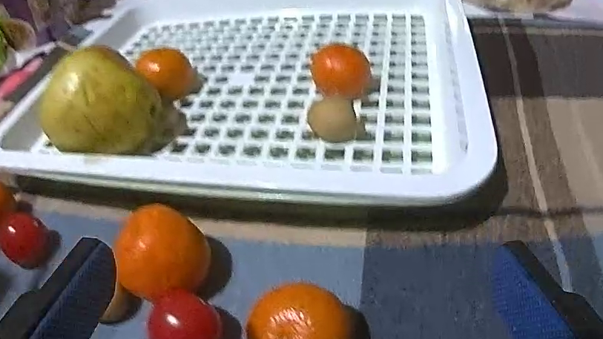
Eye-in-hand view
Question: Is the small round tan fruit @ (331, 117) more than 40 mm in width?
Answer: no

Question: Find the distance between the white tray and the camera. (Unit: mm) Roughly is fine.
Answer: Its depth is about 243 mm.

